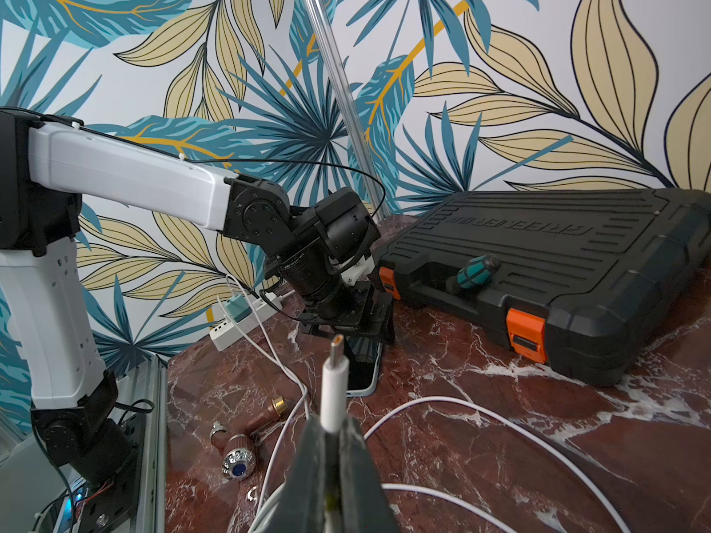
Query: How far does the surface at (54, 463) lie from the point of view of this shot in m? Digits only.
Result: 0.355
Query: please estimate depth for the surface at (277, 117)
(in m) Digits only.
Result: 0.752
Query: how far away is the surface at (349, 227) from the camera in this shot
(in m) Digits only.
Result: 0.330
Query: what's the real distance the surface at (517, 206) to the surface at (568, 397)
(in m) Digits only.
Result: 0.289
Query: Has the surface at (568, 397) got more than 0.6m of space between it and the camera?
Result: no
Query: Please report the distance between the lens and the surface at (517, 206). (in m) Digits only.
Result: 0.506
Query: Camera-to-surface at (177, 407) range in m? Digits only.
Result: 0.507
